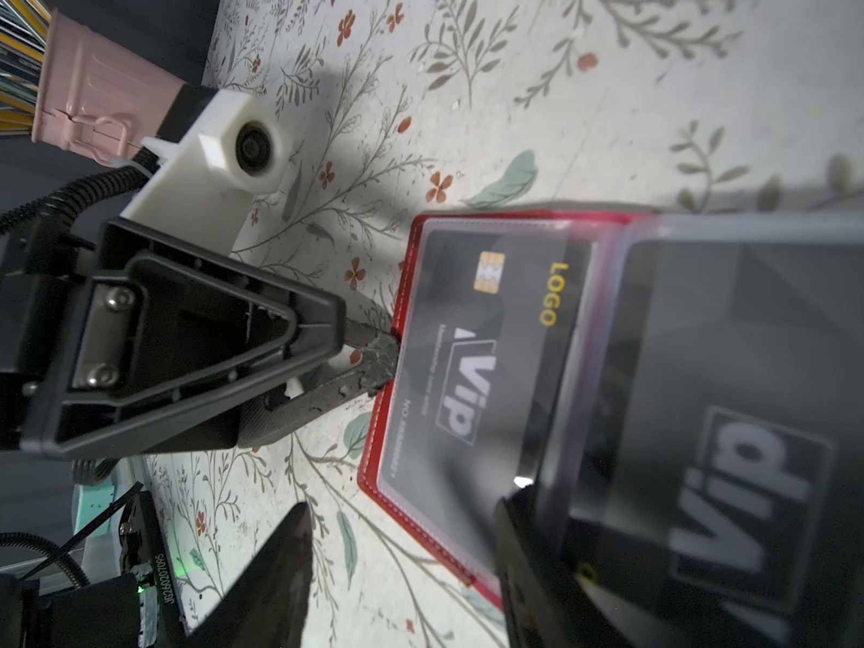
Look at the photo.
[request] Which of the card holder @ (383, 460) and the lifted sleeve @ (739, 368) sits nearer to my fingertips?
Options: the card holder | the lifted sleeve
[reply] the card holder
